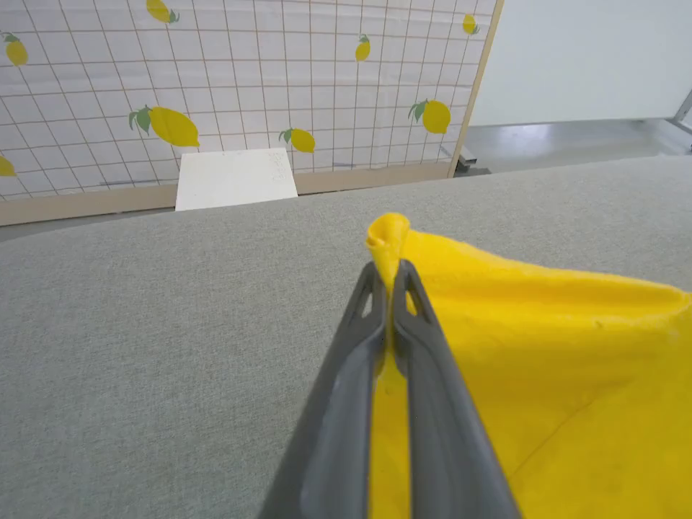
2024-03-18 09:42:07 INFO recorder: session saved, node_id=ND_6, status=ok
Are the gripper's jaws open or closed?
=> The jaws are closed, pinching some fabric between them.
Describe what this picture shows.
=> A gripper with dark grey fingers holds a piece of yellow cloth over a grey surface, with a white grid-patterned panel decorated with lemons behind it.
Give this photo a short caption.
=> Gripper pinching a yellow cloth
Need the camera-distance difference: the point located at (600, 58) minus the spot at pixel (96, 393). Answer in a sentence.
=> The camera's distance to the point located at (600, 58) is greater than its distance to the spot at pixel (96, 393) by 827 mm.
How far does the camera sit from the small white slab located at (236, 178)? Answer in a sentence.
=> The small white slab located at (236, 178) has a depth from the camera of 726 mm.
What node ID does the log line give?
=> ND_6
